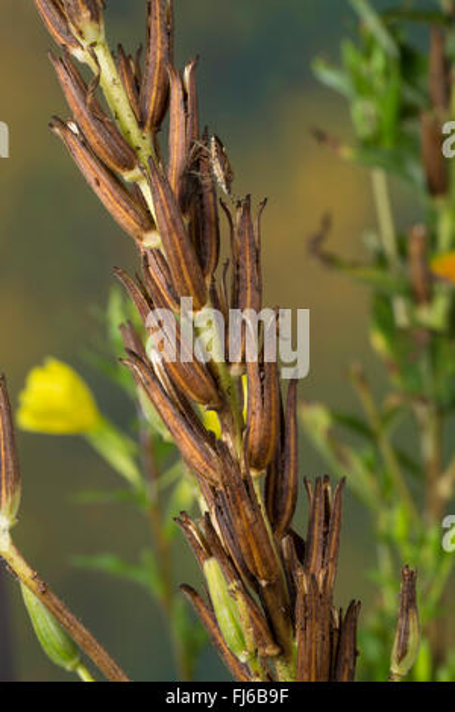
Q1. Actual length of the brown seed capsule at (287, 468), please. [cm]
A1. Roughly 2.8 cm.

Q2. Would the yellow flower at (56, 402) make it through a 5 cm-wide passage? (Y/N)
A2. Y.

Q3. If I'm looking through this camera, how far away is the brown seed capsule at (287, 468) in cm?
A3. Roughly 25.0 cm.

